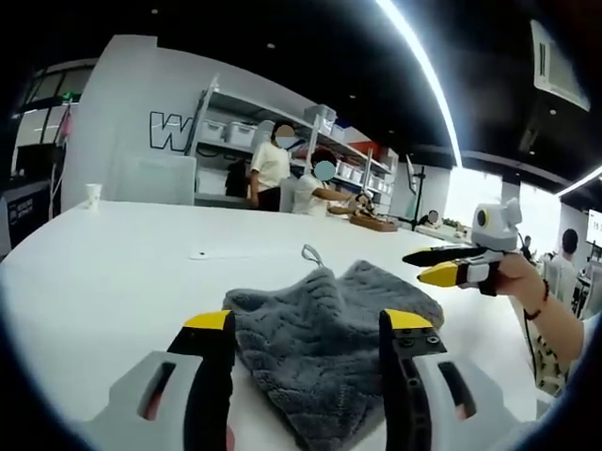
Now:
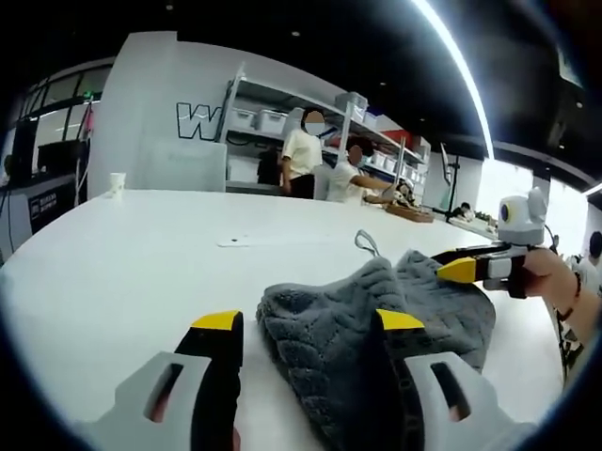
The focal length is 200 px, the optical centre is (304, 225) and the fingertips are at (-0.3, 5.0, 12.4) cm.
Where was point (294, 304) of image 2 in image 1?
[247, 304]
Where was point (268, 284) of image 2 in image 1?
[228, 289]
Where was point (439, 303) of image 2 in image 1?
[380, 304]
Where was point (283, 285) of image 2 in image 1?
[240, 289]
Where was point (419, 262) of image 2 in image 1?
[366, 270]
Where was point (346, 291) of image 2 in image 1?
[294, 295]
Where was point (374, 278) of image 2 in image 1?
[316, 284]
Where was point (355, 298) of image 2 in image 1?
[301, 300]
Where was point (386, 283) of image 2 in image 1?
[324, 288]
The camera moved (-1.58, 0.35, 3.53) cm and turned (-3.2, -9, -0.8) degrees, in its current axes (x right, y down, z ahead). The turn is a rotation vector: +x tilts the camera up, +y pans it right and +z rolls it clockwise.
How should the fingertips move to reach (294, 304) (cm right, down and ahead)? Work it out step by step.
Same point in image 1: (247, 304)
Lens distortion: too large to triangulate
Depth by eye ~ 12.7 cm
Right of the camera ~ -0.7 cm
Down from the camera ~ 5.3 cm
From the fingertips = (right, down, depth) - fingertips = (-0.7, 5.3, 12.7) - (-0.3, 5.0, 12.4) = (-0.4, 0.3, 0.3) cm
Between the fingers? yes
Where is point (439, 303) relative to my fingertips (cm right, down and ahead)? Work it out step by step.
Same point in image 1: (380, 304)
Lens distortion: too large to triangulate
Depth by eye ~ 13.7 cm
Right of the camera ~ 12.1 cm
Down from the camera ~ 6.9 cm
From the fingertips = (right, down, depth) - fingertips = (12.1, 6.9, 13.7) - (-0.3, 5.0, 12.4) = (12.4, 1.9, 1.3) cm
Between the fingers? no
